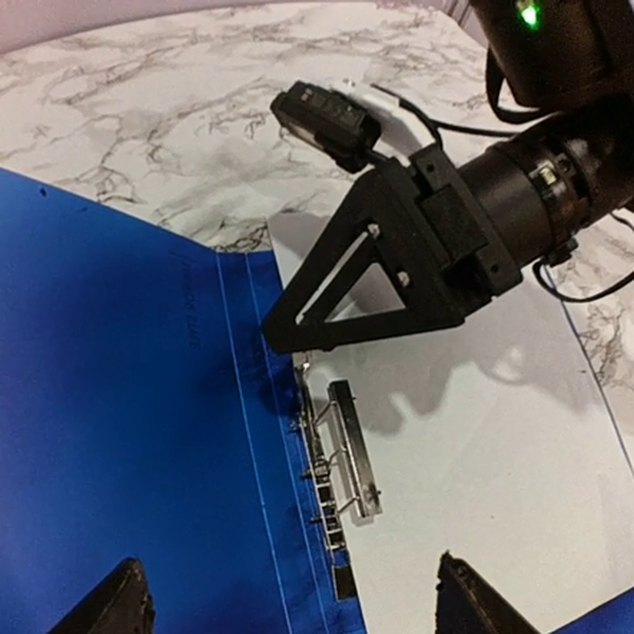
Is the glossy deep-blue plastic folder farther from the left or right edge of the photo?
Answer:
Right
To approach the glossy deep-blue plastic folder, should a gripper at the image's centre head right or left in the picture?
Answer:
Left
